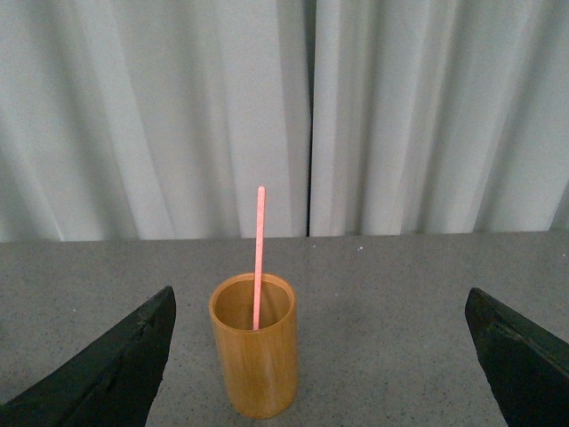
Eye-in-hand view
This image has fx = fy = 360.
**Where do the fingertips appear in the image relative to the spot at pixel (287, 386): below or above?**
Above

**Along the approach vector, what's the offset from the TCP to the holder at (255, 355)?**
13.3 cm

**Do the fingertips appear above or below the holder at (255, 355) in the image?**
Above

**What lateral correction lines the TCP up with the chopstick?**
Left by 3.5 cm

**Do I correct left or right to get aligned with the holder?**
Left

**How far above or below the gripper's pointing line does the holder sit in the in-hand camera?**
Down by 19.0 cm

